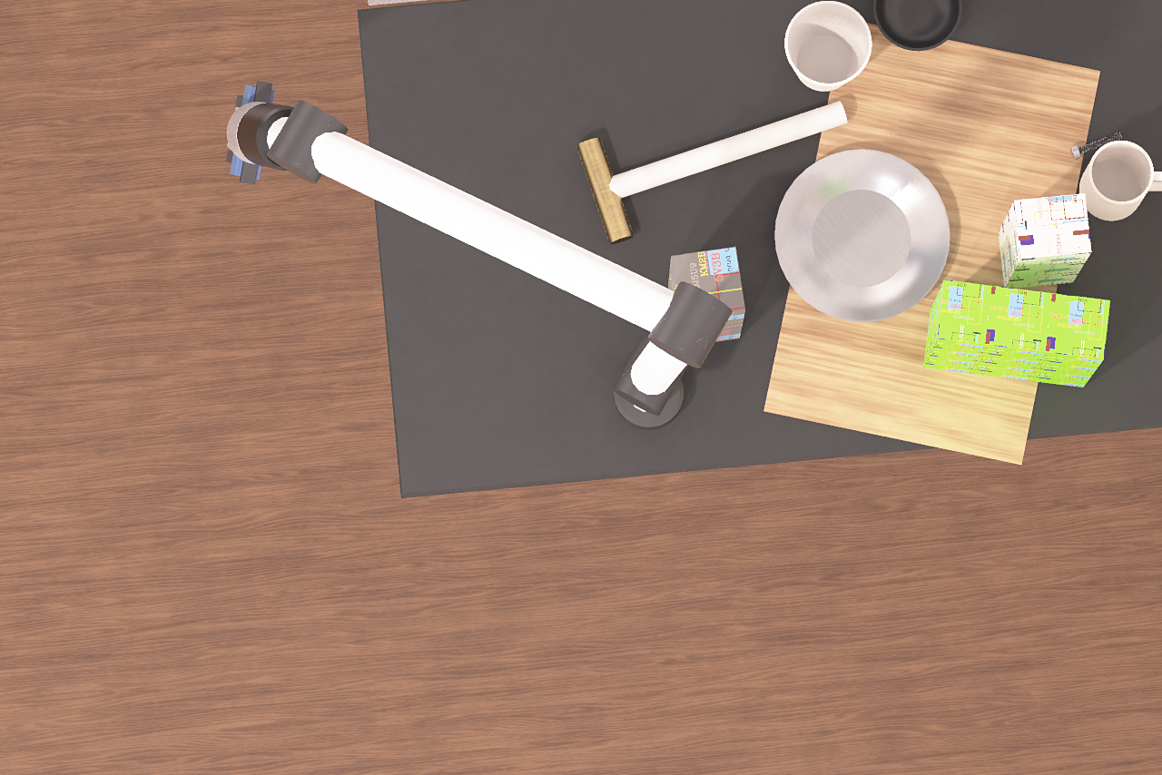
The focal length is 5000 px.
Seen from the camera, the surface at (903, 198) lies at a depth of 5.25m.
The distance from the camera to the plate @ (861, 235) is 5.25m.
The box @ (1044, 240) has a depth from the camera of 5.05m.
